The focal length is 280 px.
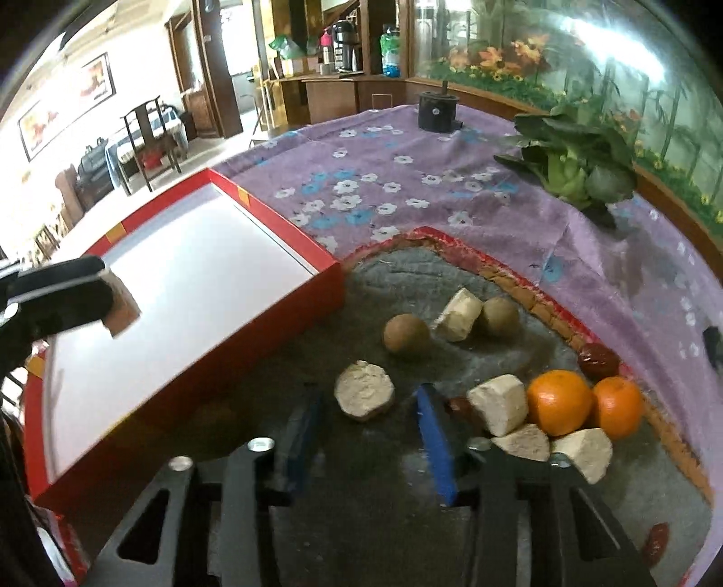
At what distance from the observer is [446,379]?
125 mm

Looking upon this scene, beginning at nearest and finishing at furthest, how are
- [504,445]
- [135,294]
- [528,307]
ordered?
[504,445] → [528,307] → [135,294]

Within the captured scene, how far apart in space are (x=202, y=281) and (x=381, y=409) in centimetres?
14.4

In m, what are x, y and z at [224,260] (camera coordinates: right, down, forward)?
(-0.099, -0.043, 0.177)

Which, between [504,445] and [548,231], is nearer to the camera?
[504,445]

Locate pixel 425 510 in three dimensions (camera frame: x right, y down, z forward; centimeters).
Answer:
(2.5, 7.9, 9.5)

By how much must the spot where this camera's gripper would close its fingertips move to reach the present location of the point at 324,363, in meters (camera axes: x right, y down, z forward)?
(-0.021, -0.016, 0.005)

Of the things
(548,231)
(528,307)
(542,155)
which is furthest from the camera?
(542,155)

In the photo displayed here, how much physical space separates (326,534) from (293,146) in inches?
15.90

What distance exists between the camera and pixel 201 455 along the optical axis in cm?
10.2

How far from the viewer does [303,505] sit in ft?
0.316

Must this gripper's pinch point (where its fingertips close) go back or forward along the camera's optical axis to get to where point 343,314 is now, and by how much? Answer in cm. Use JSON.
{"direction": "forward", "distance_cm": 2.0}

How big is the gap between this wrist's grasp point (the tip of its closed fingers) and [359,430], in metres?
0.019

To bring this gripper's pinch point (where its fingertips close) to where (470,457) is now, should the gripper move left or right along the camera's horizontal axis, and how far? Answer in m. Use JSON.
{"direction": "right", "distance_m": 0.030}

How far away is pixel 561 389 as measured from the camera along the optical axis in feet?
0.315

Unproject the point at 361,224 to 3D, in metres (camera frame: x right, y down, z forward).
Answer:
(-0.002, -0.074, 0.204)

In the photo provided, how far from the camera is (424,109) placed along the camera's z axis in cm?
32.7

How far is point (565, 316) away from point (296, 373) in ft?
0.520

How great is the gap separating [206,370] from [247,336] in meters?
0.025

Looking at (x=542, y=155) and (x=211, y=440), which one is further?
(x=542, y=155)

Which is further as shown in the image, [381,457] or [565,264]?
[565,264]

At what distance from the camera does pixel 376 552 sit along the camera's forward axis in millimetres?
85

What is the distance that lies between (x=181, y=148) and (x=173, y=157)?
0.229m

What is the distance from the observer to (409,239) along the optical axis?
0.179 metres

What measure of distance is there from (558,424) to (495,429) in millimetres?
30

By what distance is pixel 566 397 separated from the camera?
3.66 inches

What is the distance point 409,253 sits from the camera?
0.171m
